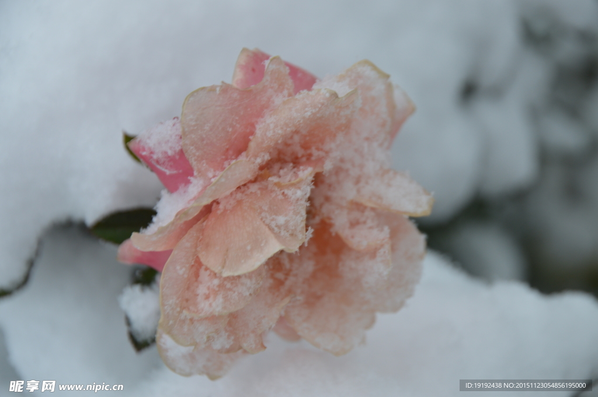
is the petal with brown edge at pixel (197,207) further away than 30 cm from cam
True or false?
false
Is the spot at pixel (388,199) less than 30 cm out from the lens? True or false?
true
What is the Euclidean distance between the petal with brown edge at pixel (197,207) and the spot at pixel (388,199) in centimeters? A rough figure will do.
6 cm
Find the depth of the spot at pixel (228,205). Give it in centimeters. A rough figure will do.
14 cm
How much distance separates the camera from the spot at pixel (142,288) in centimeters? A rough figure will do.
18 cm
